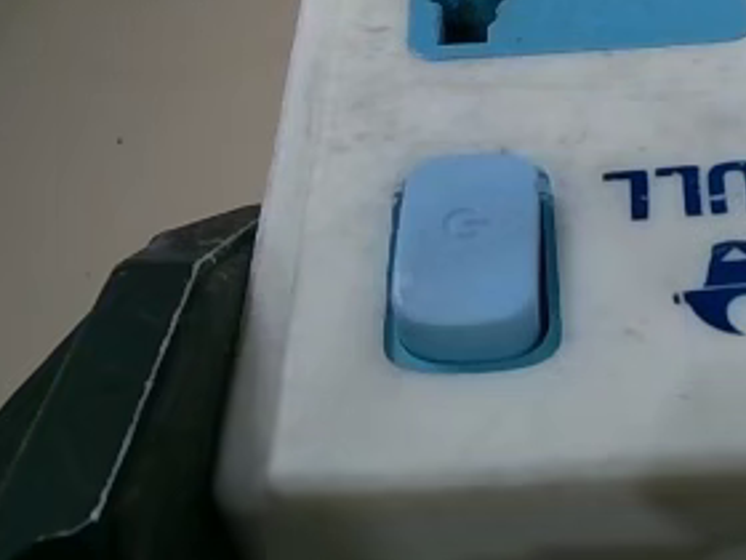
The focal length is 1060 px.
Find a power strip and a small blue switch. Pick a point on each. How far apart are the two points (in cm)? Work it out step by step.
Power strip: pixel (619, 358), depth ≈ 6.9 cm
Small blue switch: pixel (464, 292), depth ≈ 7.0 cm
Difference across the image ≈ 1.1 cm
Depth difference = 7.0 - 6.9 = 0.1 cm
Distance = √(difference across the image² + depth difference²) = √(1.1² + 0.1²) = 1.1 cm
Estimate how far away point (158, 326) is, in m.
0.067
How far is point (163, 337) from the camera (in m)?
0.066
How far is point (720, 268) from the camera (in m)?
0.073
